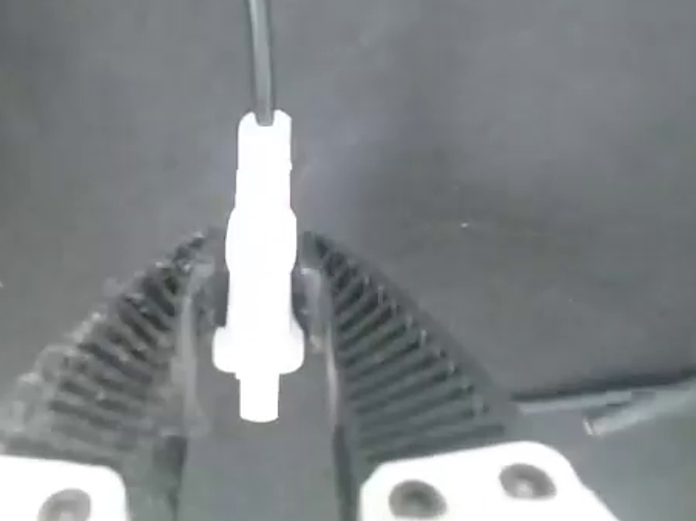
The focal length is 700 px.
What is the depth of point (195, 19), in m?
0.148
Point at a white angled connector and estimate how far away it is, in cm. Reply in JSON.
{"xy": [260, 339], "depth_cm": 11.6}
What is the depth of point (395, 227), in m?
0.166
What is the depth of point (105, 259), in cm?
16.9
